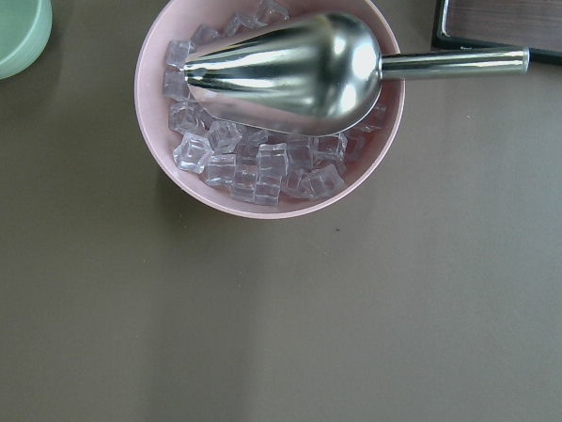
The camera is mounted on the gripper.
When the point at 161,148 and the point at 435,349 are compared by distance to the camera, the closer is the point at 161,148.
